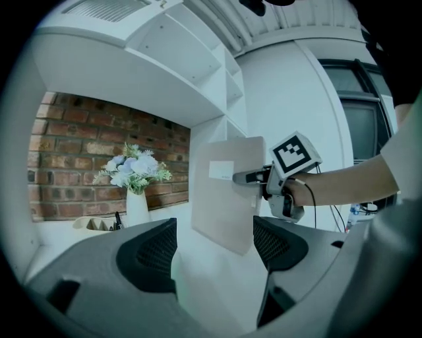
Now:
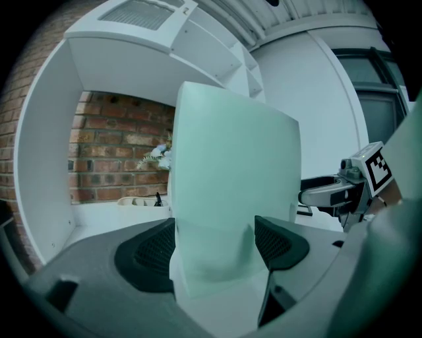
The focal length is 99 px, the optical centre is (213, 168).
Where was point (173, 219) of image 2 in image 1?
on the gripper
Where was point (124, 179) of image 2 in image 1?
[83, 195]
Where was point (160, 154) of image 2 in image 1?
[115, 168]
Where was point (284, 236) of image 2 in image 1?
on the gripper
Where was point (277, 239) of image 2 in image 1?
on the gripper
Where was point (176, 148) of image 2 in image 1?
moved
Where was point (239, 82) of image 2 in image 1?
[216, 85]
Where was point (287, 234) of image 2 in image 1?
on the gripper
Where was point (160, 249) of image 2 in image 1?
on the gripper
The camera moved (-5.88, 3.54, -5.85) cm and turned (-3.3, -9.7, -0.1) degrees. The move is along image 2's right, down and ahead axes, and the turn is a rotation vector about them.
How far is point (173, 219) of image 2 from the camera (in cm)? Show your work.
In image 1: it moves with the camera, so can't triangulate
Depth: about 8.2 cm
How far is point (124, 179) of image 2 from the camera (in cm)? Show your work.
In image 1: (83, 195)
Lens distortion: too large to triangulate
Depth: about 34.3 cm
